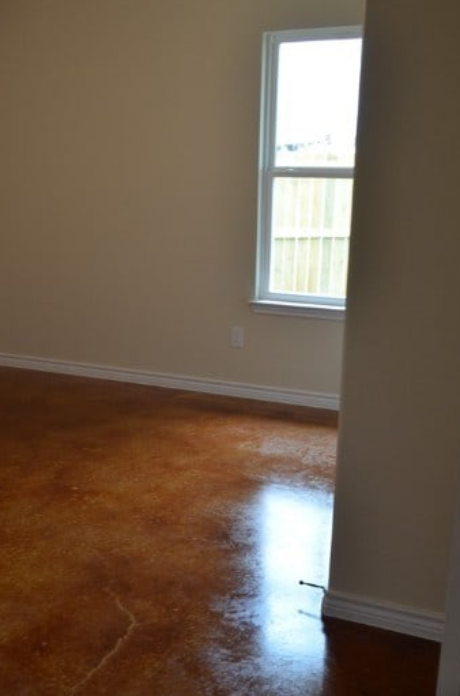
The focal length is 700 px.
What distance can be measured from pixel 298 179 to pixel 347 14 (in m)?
0.92

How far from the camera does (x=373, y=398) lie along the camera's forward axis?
213 centimetres

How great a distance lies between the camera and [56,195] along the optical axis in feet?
16.5

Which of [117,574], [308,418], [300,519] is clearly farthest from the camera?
[308,418]

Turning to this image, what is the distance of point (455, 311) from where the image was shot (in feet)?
6.53

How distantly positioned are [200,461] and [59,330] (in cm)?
211

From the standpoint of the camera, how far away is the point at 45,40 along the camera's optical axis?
15.9 feet

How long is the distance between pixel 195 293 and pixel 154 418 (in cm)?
97

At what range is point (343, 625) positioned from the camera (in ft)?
7.40

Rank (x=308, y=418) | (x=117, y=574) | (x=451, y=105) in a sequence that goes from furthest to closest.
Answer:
(x=308, y=418) → (x=117, y=574) → (x=451, y=105)

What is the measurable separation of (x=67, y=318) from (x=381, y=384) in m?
3.53

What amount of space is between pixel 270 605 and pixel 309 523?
661 mm

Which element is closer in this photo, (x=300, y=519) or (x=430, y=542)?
(x=430, y=542)

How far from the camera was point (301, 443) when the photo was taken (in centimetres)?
396

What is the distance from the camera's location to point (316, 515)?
3.06 meters

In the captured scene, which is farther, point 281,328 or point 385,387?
point 281,328

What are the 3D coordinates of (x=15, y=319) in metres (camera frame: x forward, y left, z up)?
(5.37, 1.65, 0.22)

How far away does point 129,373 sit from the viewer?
5.09m

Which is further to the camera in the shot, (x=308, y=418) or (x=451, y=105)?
(x=308, y=418)

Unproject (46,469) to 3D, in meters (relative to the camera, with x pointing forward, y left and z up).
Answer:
(3.49, 0.93, -0.62)

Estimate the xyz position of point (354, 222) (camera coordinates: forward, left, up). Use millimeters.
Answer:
(2046, -353, 353)

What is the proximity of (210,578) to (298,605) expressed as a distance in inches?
13.6

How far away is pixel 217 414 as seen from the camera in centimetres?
441
